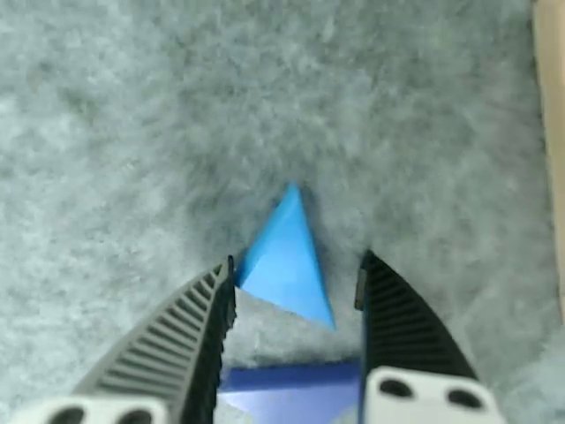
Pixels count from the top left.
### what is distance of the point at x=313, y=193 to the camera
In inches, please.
4.3 in

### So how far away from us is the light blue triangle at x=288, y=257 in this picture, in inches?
4.3 in

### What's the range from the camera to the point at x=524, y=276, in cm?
13.1 cm

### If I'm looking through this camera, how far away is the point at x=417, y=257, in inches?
4.9 in

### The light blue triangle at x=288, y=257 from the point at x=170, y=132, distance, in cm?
4.5 cm

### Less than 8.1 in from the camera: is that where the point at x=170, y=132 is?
yes

